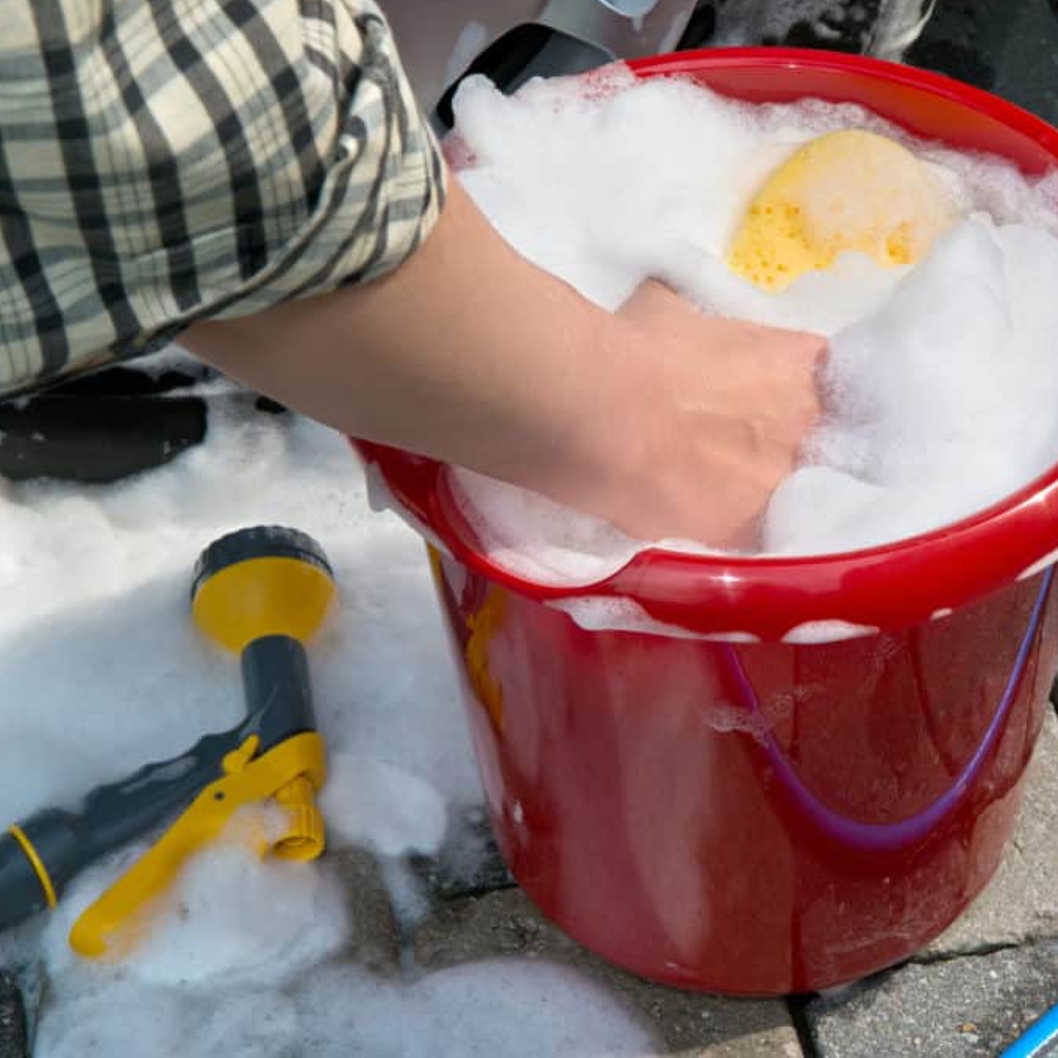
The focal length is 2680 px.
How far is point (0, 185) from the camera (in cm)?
74.2
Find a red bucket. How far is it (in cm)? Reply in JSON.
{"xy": [774, 727], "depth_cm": 94.8}
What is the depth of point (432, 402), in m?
0.84
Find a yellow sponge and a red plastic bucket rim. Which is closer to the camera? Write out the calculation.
Yellow sponge: pixel (838, 208), depth: about 101.7 cm
Red plastic bucket rim: pixel (929, 554), depth: about 87.5 cm
Compare the depths: 87.5 < 101.7
Closer: red plastic bucket rim
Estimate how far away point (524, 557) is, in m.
0.92
